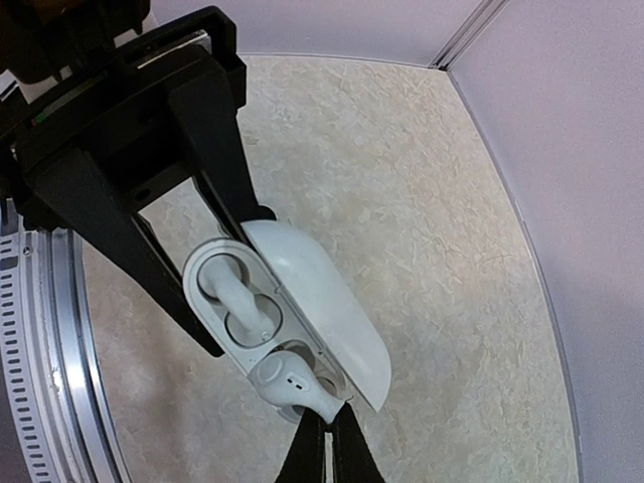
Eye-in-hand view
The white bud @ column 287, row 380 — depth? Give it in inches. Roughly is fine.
3 in
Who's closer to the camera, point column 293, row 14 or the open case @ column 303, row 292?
The open case @ column 303, row 292
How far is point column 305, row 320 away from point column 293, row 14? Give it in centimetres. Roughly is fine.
58 cm
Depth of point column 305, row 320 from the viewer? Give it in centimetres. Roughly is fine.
8 cm
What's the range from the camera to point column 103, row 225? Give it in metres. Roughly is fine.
0.08 m
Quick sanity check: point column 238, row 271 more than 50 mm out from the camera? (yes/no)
Yes
